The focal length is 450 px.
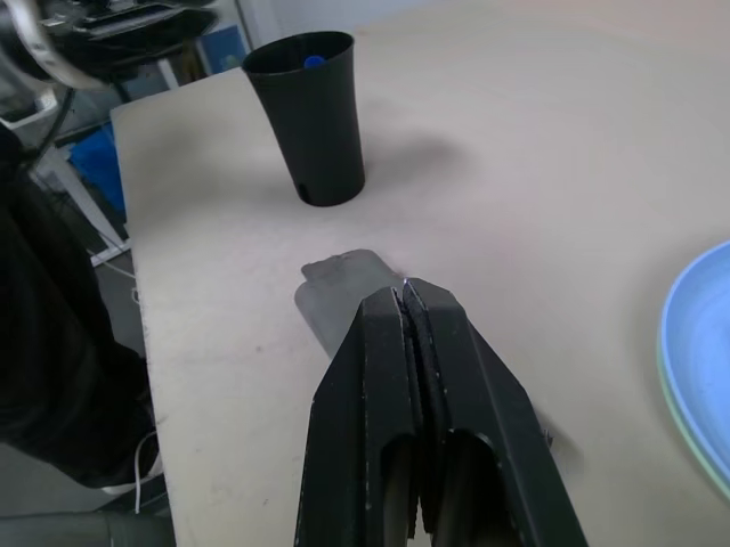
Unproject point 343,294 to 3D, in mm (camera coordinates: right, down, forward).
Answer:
(-9, 12, 255)

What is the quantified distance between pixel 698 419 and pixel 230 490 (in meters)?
0.207

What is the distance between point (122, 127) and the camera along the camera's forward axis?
2.049ft

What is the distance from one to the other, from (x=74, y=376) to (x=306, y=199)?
648 millimetres

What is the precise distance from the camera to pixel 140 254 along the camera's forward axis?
375 mm

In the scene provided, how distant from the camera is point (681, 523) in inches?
6.55

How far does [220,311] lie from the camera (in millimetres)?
304

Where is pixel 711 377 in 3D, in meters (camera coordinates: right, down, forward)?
(0.152, 0.045, 0.192)

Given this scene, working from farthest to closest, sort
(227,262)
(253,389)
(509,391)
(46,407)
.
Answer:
(46,407), (227,262), (253,389), (509,391)

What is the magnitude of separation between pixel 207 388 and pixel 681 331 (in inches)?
9.72

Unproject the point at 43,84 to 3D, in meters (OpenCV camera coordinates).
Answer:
(-0.212, -0.127, 0.299)

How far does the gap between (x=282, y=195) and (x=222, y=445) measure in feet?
0.739

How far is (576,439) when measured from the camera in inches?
7.62

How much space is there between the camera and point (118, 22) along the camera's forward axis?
27.3 centimetres

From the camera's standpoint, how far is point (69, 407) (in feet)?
2.497

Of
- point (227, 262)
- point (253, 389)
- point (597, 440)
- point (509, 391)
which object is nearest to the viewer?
point (509, 391)

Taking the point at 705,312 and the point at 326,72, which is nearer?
the point at 705,312

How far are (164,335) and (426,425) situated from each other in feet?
0.905

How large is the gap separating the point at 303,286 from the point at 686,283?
19.6 cm

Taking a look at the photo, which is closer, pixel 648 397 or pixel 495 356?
pixel 495 356

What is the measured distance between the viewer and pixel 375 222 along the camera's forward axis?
34.0cm

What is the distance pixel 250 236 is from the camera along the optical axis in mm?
360
